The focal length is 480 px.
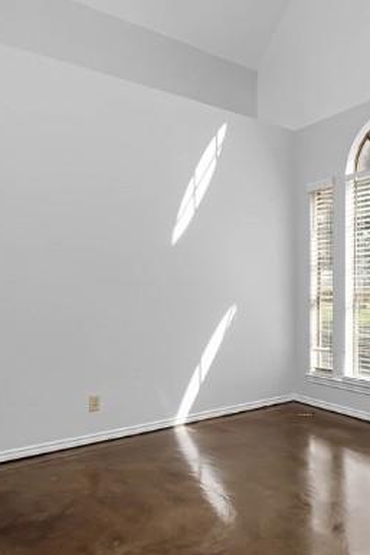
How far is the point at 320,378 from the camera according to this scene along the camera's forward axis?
4824 mm

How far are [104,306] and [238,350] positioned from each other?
1479 millimetres

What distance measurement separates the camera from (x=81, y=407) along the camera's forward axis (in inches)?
157

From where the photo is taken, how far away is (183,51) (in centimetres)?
524

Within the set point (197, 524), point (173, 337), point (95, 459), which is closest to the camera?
point (197, 524)

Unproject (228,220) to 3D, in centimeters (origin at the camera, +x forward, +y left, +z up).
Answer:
(478, -45, 56)

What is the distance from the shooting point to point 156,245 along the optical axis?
436cm

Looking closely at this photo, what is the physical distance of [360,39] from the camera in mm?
4400

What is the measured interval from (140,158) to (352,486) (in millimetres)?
3079

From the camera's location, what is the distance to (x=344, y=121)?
14.9 ft

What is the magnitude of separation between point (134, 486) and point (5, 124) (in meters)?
2.72

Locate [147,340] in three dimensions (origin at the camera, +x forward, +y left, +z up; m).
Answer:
(4.29, 0.31, -0.56)

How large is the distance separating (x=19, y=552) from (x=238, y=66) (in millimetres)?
5187

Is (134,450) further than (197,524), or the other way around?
(134,450)

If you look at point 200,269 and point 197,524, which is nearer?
point 197,524

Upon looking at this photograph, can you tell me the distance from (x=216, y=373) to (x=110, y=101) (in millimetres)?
2635

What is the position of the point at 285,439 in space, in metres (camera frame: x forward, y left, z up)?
(3.92, -0.85, -1.35)

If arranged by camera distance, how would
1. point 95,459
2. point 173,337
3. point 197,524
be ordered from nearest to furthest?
point 197,524
point 95,459
point 173,337

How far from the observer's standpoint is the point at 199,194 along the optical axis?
15.1ft

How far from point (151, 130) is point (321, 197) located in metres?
1.86

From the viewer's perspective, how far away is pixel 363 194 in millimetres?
4430

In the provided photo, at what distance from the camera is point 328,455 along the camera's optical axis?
350 cm
